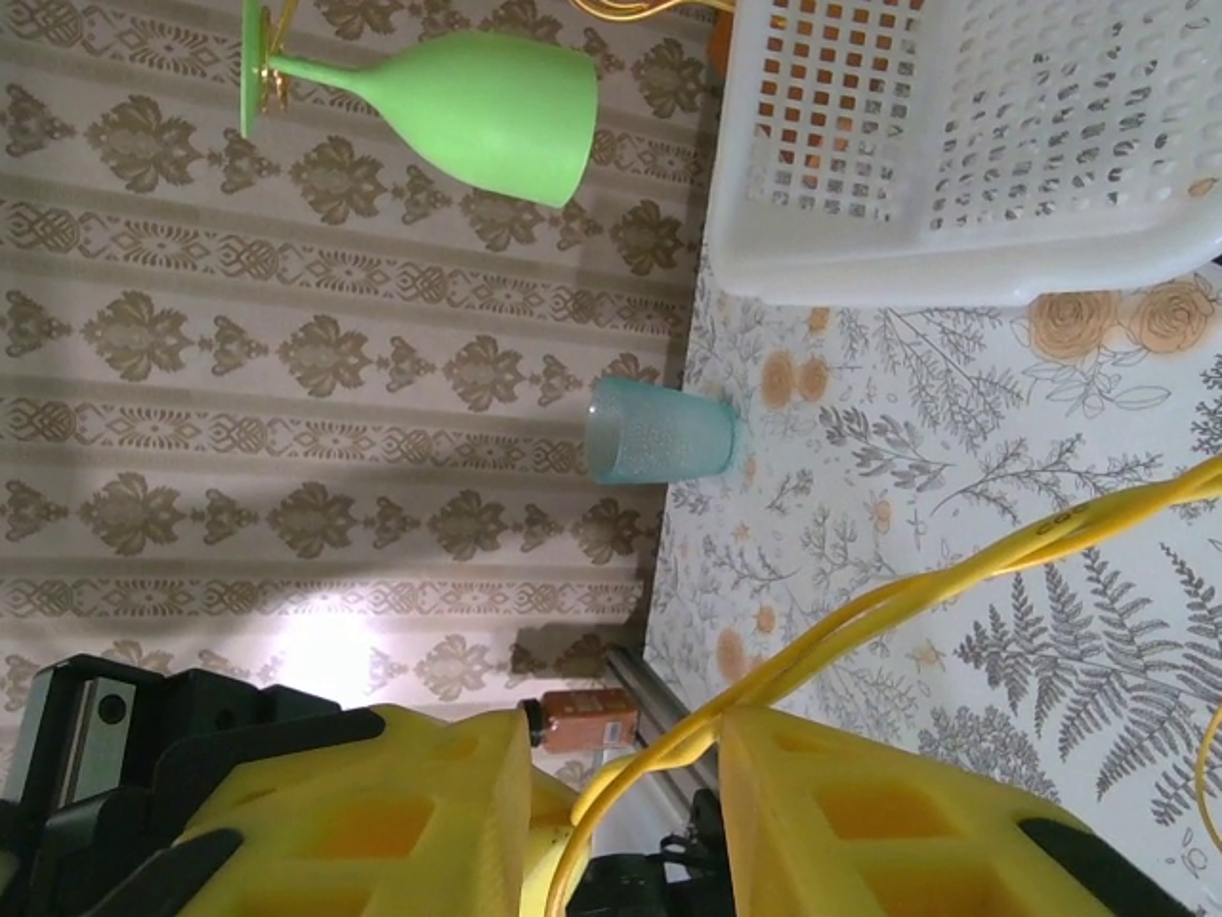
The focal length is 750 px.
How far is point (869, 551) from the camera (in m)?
0.415
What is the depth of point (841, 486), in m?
0.441
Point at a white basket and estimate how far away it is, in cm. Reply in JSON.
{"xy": [955, 144], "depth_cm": 37.2}
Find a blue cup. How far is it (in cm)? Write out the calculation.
Location: (657, 430)
Edges: (585, 430), (736, 430)
Size in pixels = 736 − 585 = 151 px
True size ≈ 11.2 cm
Depth = focal length × true size / size in pixels = 750 × 11.2 / 151 = 55.6 cm
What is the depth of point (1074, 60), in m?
0.309
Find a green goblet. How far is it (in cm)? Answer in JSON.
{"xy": [459, 113], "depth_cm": 37.0}
